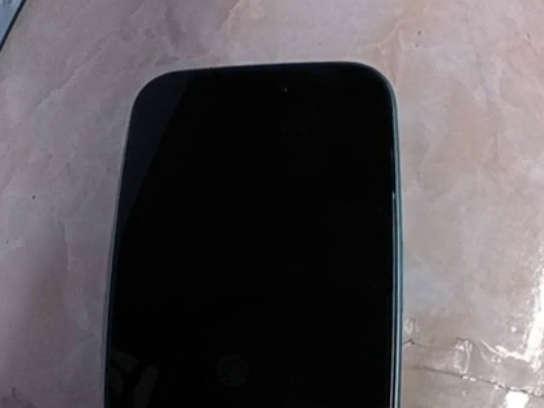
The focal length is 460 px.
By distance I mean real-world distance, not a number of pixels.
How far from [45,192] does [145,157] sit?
0.134 feet

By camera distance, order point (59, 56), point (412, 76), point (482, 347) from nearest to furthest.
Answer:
1. point (482, 347)
2. point (412, 76)
3. point (59, 56)

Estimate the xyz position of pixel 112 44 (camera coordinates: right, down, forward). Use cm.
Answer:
(-5.4, -5.5, 14.5)

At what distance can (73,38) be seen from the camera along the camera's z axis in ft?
0.49

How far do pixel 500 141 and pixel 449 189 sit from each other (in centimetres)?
2.1

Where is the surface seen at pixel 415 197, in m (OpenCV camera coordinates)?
(0.036, -0.002, 0.114)

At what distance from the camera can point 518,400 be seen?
0.09 metres

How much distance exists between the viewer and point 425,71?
12.4 cm

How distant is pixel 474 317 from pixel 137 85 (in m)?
0.12

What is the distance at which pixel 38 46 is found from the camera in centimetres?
15.2

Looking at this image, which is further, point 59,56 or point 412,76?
point 59,56

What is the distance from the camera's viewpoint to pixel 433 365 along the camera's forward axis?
0.10m

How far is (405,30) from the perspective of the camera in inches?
5.10

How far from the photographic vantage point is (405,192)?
11.4 cm

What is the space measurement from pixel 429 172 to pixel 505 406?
63 mm

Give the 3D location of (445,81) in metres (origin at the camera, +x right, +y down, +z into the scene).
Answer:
(0.049, -0.035, 0.122)

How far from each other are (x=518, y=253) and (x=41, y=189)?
0.454 ft

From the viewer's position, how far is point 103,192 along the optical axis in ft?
0.42

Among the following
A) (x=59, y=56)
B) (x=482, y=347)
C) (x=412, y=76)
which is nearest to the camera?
(x=482, y=347)

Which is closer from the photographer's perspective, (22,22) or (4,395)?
(4,395)

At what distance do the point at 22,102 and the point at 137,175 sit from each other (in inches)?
2.64

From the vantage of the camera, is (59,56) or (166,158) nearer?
(166,158)

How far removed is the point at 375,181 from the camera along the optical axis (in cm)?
10.7
